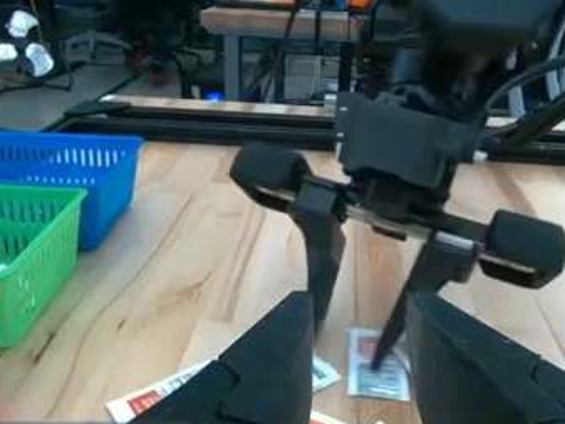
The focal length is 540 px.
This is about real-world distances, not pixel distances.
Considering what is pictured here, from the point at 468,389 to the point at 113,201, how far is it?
0.39 m

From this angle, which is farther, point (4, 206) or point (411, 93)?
point (4, 206)

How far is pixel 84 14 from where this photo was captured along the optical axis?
3.80m

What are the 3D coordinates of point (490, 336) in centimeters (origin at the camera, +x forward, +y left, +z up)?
(8.1, -3.2, -1.9)

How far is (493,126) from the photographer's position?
2.005ft

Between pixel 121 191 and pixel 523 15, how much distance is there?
336 mm

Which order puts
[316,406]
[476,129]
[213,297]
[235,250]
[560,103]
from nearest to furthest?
[476,129]
[316,406]
[213,297]
[235,250]
[560,103]

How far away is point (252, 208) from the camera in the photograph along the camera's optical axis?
1.574 feet

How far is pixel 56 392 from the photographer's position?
279 mm

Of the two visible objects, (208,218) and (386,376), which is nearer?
(386,376)

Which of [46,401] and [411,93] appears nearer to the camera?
[411,93]

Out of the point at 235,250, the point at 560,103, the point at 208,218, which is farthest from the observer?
the point at 560,103

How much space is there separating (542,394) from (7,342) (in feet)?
1.00

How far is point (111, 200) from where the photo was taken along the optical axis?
42.5 centimetres

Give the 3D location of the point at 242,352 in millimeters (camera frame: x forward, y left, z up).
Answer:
(77, 6, -20)

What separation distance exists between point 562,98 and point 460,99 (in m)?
0.39

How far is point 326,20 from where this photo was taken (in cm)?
163.8

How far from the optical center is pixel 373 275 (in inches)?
15.00

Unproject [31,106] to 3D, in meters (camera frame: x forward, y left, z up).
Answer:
(3.533, 1.587, 0.667)

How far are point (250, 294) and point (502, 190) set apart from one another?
0.965 ft

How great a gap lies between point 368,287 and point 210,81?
217.1 cm

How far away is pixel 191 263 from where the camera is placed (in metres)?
0.39

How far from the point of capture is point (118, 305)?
348mm
